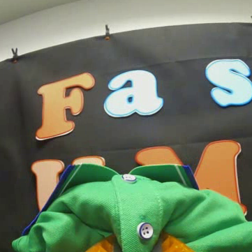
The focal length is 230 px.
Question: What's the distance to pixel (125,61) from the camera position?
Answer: Approximately 108.8 centimetres.

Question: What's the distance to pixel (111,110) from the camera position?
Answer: Approximately 95.8 centimetres.

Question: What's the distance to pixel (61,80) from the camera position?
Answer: Approximately 111.0 centimetres.

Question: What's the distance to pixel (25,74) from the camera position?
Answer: Approximately 119.8 centimetres.

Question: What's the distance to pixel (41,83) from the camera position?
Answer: Approximately 113.6 centimetres.

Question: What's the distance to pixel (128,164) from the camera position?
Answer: Approximately 82.0 centimetres.

